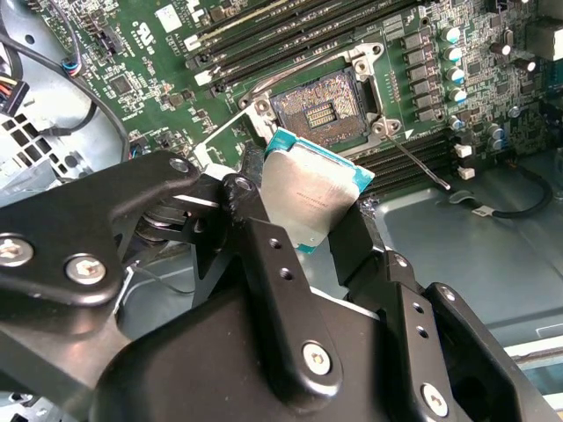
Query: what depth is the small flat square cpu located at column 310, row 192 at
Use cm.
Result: About 14.2 centimeters.
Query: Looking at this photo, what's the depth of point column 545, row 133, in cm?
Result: About 25.4 centimeters.
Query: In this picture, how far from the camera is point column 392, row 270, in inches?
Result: About 4.4 inches.
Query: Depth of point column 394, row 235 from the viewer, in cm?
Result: About 26.5 centimeters.
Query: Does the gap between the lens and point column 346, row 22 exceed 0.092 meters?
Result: Yes.
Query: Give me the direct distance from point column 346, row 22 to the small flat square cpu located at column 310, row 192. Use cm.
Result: About 13.4 centimeters.
